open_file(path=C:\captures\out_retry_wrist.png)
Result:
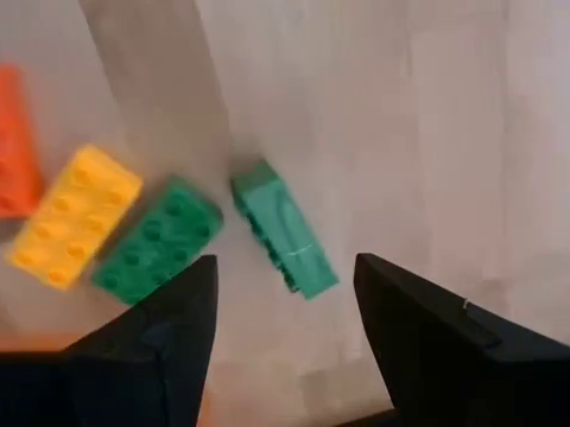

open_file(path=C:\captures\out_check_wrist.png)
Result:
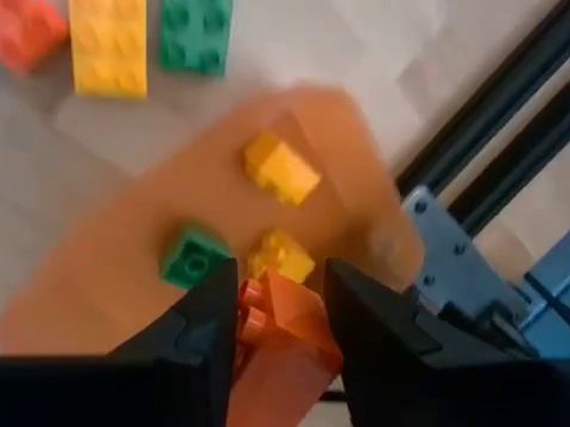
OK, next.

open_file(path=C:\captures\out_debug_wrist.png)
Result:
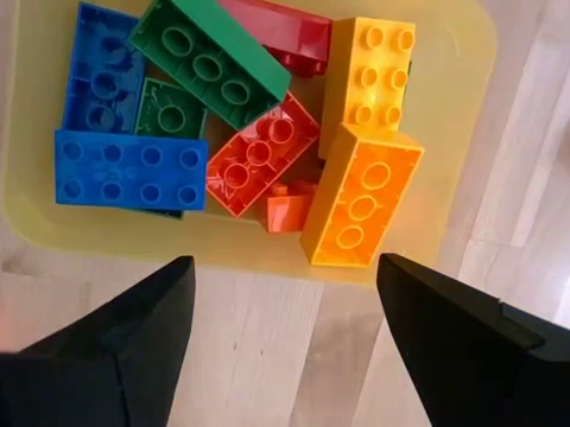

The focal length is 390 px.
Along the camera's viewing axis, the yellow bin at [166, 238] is 8.5 inches out.
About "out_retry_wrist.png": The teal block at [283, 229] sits 6.9 inches from the camera.
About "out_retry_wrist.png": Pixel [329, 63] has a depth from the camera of 7.3 inches.
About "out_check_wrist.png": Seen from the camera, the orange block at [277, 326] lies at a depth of 3.3 inches.
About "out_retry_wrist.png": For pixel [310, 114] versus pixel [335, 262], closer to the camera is pixel [310, 114].
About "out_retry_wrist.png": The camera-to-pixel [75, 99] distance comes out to 6.6 inches.
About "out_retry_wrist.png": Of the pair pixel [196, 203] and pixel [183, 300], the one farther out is pixel [196, 203].
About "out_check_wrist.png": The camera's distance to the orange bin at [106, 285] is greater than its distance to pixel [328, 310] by 4.9 inches.
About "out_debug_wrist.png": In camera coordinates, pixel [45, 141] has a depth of 7.4 inches.
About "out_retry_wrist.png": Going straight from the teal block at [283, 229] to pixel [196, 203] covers 1.7 inches.
